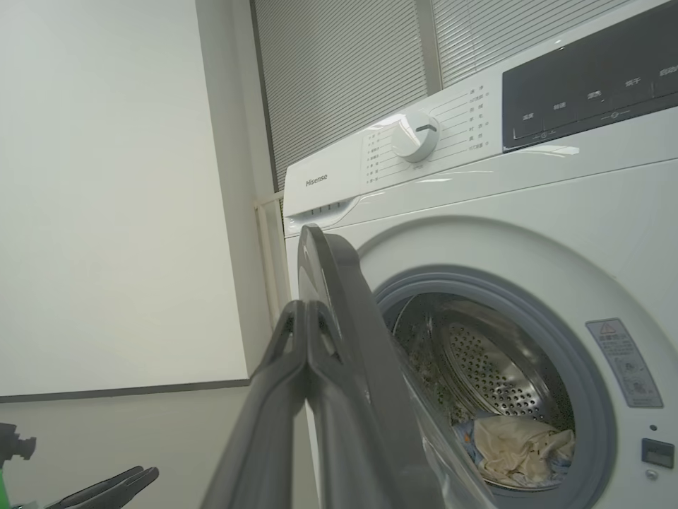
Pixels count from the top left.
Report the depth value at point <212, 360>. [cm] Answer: The depth is 161.2 cm.
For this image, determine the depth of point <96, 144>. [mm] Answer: It's about 1488 mm away.
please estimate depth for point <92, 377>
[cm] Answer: Roughly 159.1 cm.
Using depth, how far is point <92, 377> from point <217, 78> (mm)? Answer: Approximately 1642 mm.
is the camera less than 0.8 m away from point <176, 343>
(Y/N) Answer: N
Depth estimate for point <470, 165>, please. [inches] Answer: Point <470, 165> sits about 15.1 in away.
